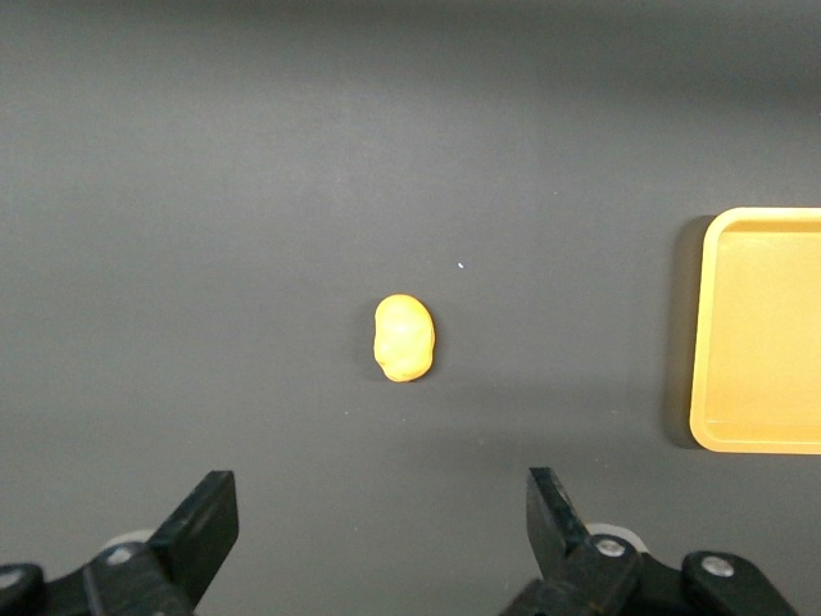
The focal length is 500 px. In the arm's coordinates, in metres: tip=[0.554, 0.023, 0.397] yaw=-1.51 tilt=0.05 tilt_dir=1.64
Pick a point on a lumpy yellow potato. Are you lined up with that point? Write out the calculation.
Lumpy yellow potato: at (403, 339)
Going straight down, the gripper lands at: (420, 343)
Error right in the picture ≈ -0.018 m
Error up in the picture ≈ 0.004 m
Picture right, in the arm's axes = (cos(yaw), sin(yaw)) = (cos(-1.51), sin(-1.51)) = (0.061, -0.998)
Picture up, in the arm's axes = (-sin(yaw), cos(yaw)) = (0.998, 0.061)
Move = error right * picture right + error up * picture up = -0.018 * (0.061, -0.998) + 0.004 * (0.998, 0.061) = (0.003, 0.018) m
Goal = tip + move = (0.554, 0.023) + (0.003, 0.018) = (0.557, 0.041) m
Length of the move = sqrt(0.003^2 + 0.018^2) = 0.018 m
Lined up (within 0.02 m)? 0.018 < 0.02, so yes
